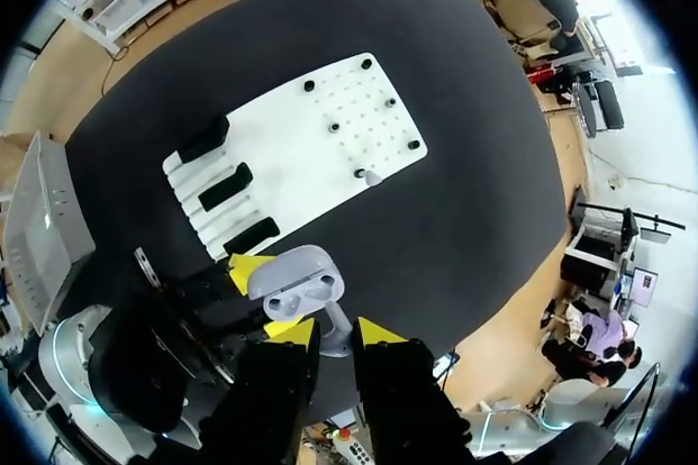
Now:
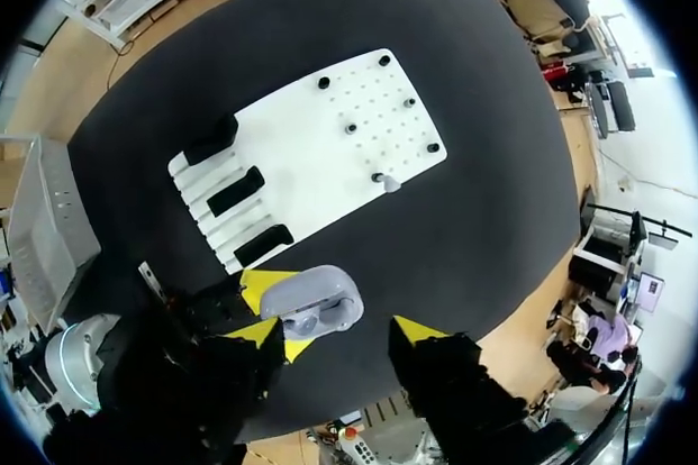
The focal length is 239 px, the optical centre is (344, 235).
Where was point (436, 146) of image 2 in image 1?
[417, 143]
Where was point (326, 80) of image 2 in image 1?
[311, 83]
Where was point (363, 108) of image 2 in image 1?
[346, 108]
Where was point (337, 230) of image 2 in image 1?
[322, 225]
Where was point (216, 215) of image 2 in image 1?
[207, 210]
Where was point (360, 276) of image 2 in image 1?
[344, 267]
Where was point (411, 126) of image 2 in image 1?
[392, 125]
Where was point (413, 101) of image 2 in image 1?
[393, 101]
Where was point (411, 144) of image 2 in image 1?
[393, 142]
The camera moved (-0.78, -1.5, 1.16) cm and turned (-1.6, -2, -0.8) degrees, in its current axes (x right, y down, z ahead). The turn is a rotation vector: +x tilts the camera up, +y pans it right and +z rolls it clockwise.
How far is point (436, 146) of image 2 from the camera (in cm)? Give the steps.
Same point in image 1: (417, 143)
Lens distortion: too large to triangulate
Depth: about 25.0 cm
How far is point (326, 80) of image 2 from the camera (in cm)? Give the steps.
Same point in image 1: (311, 83)
Lens distortion: too large to triangulate
Depth: about 21.0 cm
